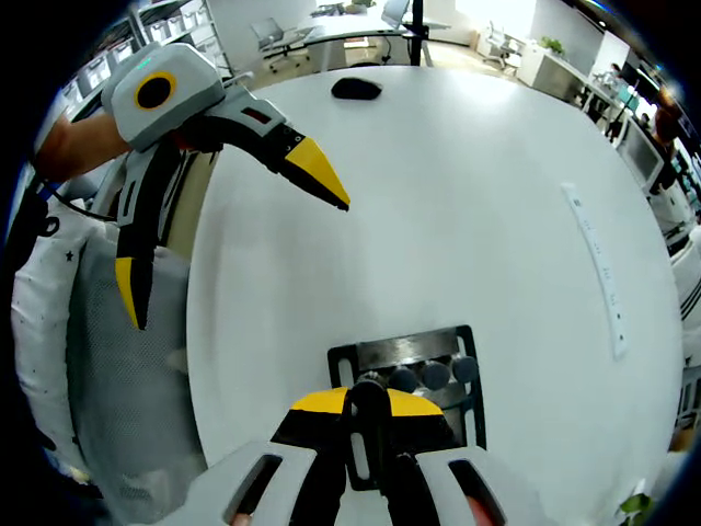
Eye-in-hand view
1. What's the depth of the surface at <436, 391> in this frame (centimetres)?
15 cm.
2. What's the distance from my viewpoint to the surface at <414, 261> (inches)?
9 in.
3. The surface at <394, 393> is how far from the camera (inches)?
4 in.
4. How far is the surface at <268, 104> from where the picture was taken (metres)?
0.11 m.
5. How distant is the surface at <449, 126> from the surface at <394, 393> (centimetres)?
39 cm.
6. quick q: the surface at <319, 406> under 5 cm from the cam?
No.
